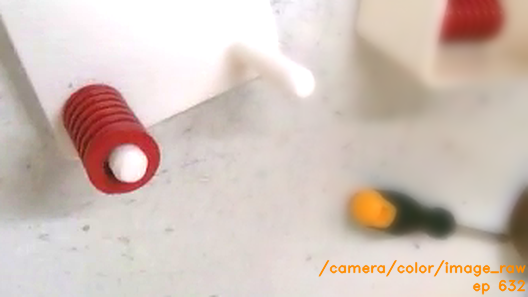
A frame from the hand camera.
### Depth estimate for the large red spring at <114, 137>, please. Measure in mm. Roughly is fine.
242 millimetres

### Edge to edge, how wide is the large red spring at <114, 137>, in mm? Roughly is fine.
28 millimetres

